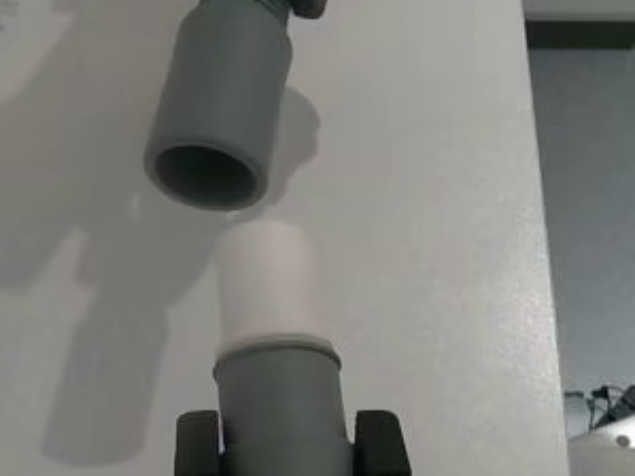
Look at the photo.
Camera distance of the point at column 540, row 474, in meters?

0.261 m

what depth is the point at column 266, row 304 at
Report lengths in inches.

6.7 in

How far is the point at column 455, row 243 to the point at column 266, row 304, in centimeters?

14.1 cm

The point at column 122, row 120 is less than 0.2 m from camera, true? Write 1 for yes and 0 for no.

0

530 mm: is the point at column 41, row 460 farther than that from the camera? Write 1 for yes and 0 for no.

0

